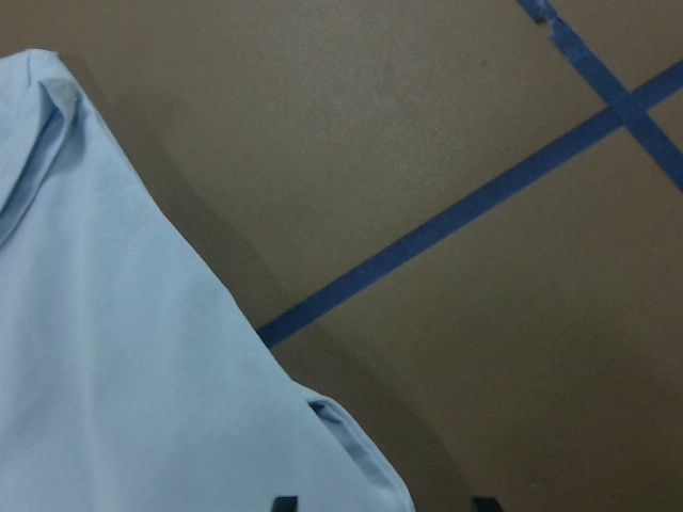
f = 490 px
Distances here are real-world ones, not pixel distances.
need distance point x=483, y=108 to point x=662, y=235
Round it. Write numbers in words.
=> nine centimetres
Camera distance of point x=94, y=43? Round it. Write numbers in words.
=> twenty-six centimetres
Compare the depth of point x=41, y=112 and point x=662, y=235. Which is farther?
=> point x=41, y=112
Please tell me the depth of point x=583, y=355 as seen from the camera. Round it. Write numbers in words.
=> nineteen centimetres
Distance, point x=94, y=43 to point x=41, y=112? Round it. Write numbers in words.
=> five centimetres
distance camera point x=72, y=250
Round it. Write numbers in words.
=> twenty-four centimetres
Point x=483, y=108 — depth? Round it. Write numbers in words.
=> twenty-one centimetres
